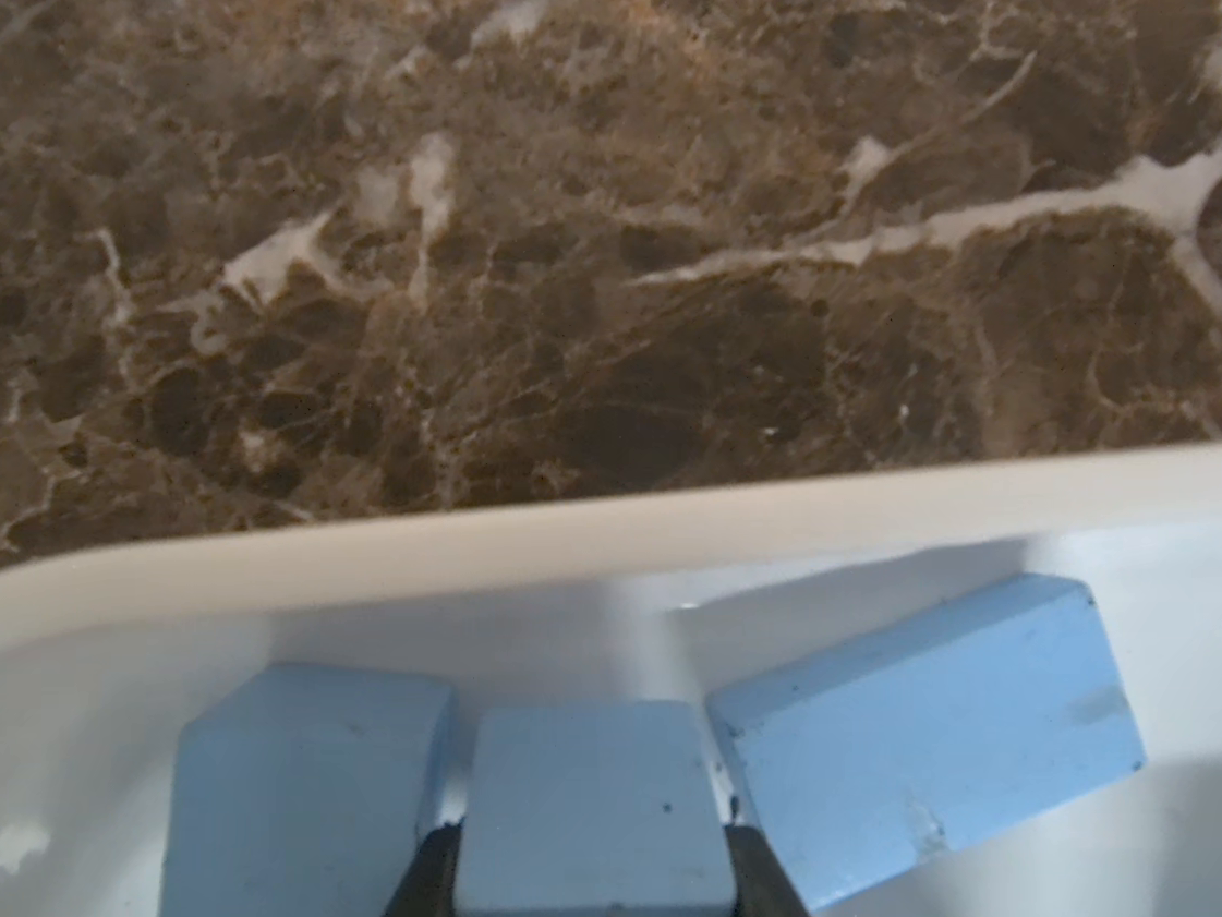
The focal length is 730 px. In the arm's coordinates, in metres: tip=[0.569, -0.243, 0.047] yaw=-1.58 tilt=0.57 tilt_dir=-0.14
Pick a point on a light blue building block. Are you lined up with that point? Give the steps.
Light blue building block: at (595, 889)
Going straight down, the gripper lands at: (593, 867)
Offset right in the picture ≈ -0.002 m
Offset up in the picture ≈ 0.005 m, ignoring height (the point only appears below the landing spot because of the viewpoint)
Picture right, in the arm's axes = (cos(yaw), sin(yaw)) = (cos(-1.58), sin(-1.58)) = (-0.009, -1.000)
Picture up, in the arm's axes = (-sin(yaw), cos(yaw)) = (1.000, -0.009)
Move = offset right × picture right + offset up × picture up = -0.002 × (-0.009, -1.000) + 0.005 × (1.000, -0.009) = (0.005, 0.002) m
New position = tip + move = (0.569, -0.243) + (0.005, 0.002) = (0.574, -0.241) m
Length of the move = √(0.005² + 0.002²) = 0.005 m
Lined up (within 0.02 m)? 0.005 < 0.02, so yes
